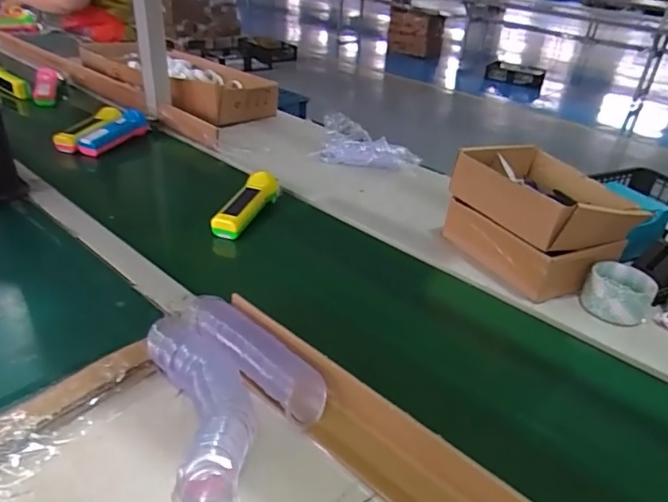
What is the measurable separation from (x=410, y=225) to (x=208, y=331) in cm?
44.1

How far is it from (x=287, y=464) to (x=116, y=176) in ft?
2.570

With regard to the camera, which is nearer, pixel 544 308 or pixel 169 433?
pixel 169 433

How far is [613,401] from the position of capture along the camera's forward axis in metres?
0.543

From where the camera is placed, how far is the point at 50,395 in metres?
0.473

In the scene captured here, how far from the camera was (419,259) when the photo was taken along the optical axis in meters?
0.777

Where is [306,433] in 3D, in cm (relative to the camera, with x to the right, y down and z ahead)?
(-2.6, 16.9, 46.5)

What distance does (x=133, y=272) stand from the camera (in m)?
0.678

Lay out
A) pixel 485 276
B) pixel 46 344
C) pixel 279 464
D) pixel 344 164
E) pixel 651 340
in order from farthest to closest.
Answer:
pixel 344 164, pixel 485 276, pixel 651 340, pixel 46 344, pixel 279 464

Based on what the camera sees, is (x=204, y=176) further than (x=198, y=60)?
No

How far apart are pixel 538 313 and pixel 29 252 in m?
0.710

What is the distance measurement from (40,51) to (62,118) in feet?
1.431

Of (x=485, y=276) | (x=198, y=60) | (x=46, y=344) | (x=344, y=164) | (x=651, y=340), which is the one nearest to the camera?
(x=46, y=344)

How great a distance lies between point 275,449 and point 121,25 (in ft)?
8.293

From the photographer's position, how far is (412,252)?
0.793 meters

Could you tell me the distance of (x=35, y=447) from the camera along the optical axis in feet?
1.438

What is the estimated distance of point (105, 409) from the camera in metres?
0.473

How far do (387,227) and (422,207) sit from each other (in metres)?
0.084

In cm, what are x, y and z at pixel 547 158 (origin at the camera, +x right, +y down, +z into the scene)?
(37.2, -16.2, 86.5)

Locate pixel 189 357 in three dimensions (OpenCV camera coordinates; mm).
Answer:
(-141, 104, 497)

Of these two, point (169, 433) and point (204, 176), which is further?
point (204, 176)

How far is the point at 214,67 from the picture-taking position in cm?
141.6

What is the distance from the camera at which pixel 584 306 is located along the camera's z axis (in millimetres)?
675
